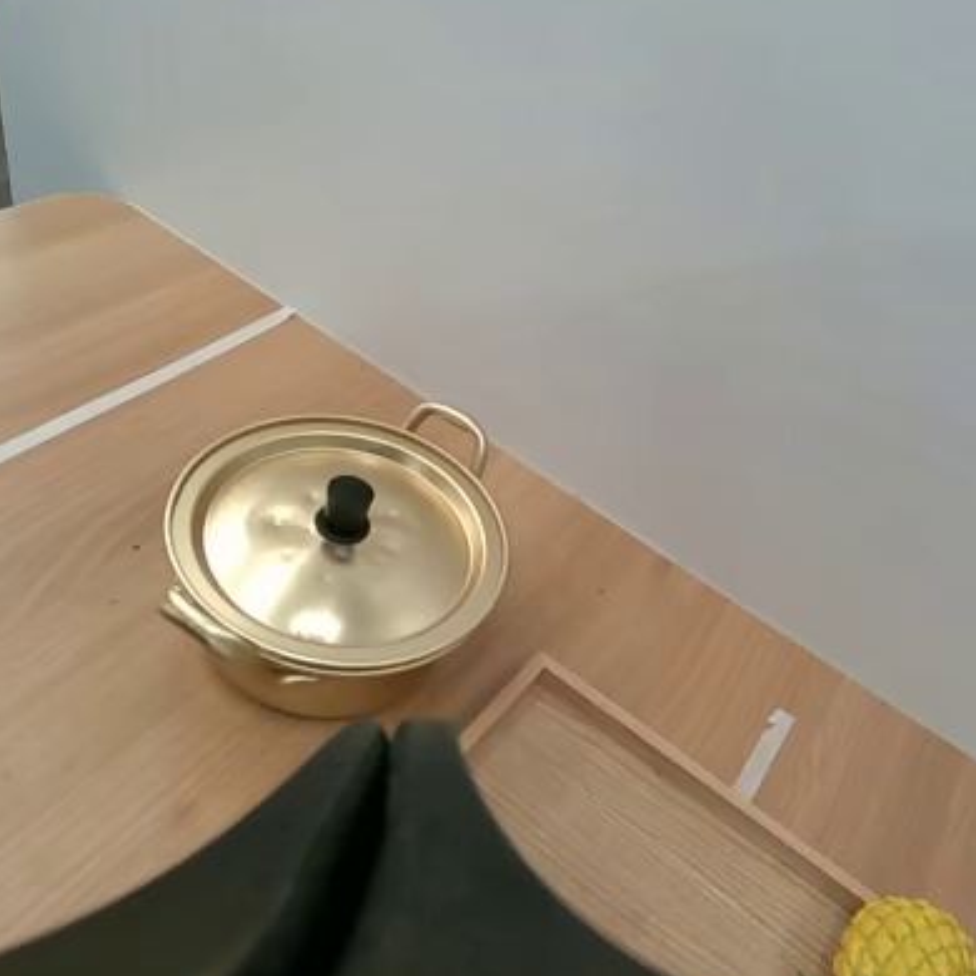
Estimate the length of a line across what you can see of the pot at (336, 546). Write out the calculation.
Actual span ≈ 16.3 cm
Opposite edges: (178, 582), (506, 547)
Span in pixels = √((506 - 178)² + (582 - 547)²) = 330 px
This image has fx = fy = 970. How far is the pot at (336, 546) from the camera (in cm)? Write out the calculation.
Depth = focal length · actual span / span in pixels = 970 · 16.3 / 330 = 47.9 cm
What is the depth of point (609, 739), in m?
0.515
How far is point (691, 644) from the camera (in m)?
0.593
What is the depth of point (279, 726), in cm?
48.2
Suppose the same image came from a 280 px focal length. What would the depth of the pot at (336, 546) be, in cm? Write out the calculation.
Depth = focal length · actual span / span in pixels = 280 · 16.3 / 330 = 13.8 cm
